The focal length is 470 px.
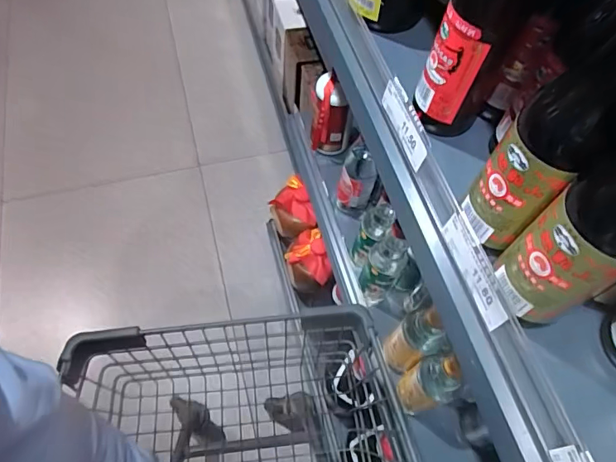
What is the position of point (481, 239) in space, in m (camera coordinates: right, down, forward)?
(0.150, 0.007, 0.411)

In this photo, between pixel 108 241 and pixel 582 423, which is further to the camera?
pixel 108 241

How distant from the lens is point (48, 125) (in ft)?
5.325

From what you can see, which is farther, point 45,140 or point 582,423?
point 45,140

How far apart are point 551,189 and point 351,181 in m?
0.446

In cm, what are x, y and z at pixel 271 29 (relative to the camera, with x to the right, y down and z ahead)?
(-11.9, -65.1, 152.4)

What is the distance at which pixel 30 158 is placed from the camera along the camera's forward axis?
1.523 meters

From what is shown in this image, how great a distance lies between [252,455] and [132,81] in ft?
4.261

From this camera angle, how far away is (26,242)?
1.372 m

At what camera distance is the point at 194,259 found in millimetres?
1365

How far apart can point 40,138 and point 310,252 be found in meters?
1.115

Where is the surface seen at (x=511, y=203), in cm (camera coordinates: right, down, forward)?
(15.8, -2.2, 36.9)

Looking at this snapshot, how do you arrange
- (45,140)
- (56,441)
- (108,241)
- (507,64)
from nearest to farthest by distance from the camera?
(56,441) < (507,64) < (108,241) < (45,140)

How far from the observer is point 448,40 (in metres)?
0.419

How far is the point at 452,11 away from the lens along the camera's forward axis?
0.403 meters

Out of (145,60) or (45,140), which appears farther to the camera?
(145,60)

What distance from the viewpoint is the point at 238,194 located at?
4.761 ft

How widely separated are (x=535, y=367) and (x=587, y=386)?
0.241 ft

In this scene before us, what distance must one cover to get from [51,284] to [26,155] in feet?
1.633

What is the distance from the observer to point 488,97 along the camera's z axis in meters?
0.489

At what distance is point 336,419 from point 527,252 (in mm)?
733

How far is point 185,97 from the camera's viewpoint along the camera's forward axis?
1630mm

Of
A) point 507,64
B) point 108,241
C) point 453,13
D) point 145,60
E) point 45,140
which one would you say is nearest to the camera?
point 453,13
